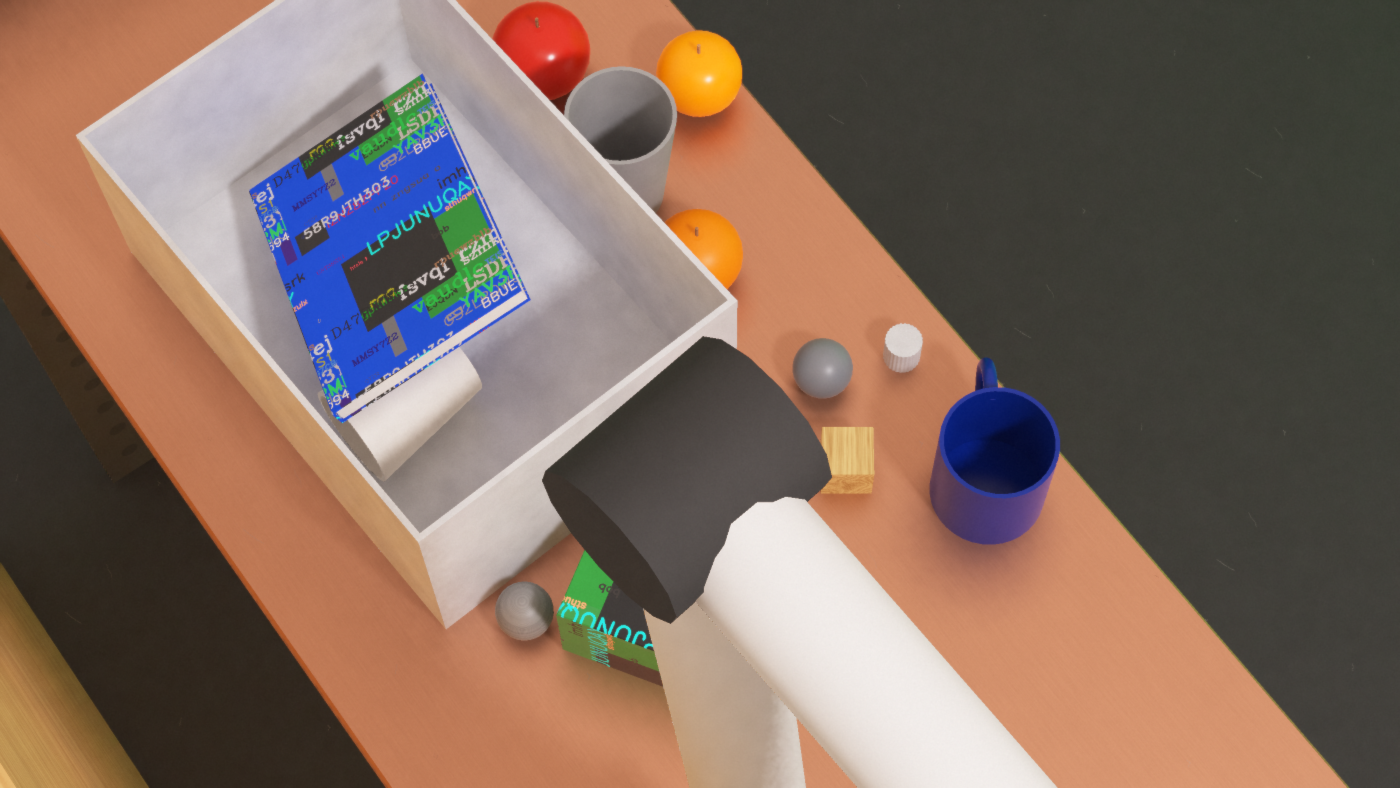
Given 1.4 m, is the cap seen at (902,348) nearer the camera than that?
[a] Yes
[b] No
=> b
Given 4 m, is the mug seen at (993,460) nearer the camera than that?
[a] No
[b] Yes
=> b
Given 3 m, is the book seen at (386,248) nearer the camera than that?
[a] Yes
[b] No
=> a
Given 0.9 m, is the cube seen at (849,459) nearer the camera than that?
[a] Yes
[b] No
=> b
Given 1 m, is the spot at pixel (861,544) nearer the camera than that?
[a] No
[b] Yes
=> a
